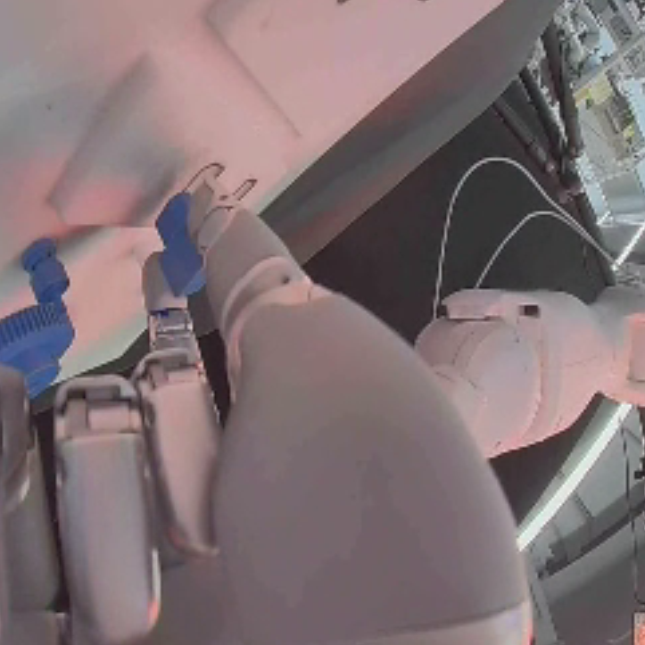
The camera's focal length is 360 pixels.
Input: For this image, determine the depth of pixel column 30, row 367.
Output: Roughly 5.0 inches
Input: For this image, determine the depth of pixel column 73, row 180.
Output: Roughly 3.4 inches
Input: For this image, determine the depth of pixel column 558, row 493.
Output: Roughly 81.2 inches
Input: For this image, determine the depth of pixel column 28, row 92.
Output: Roughly 2.2 inches
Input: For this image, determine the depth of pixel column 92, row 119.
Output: Roughly 3.1 inches
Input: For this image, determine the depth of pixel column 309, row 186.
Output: Roughly 11.1 inches
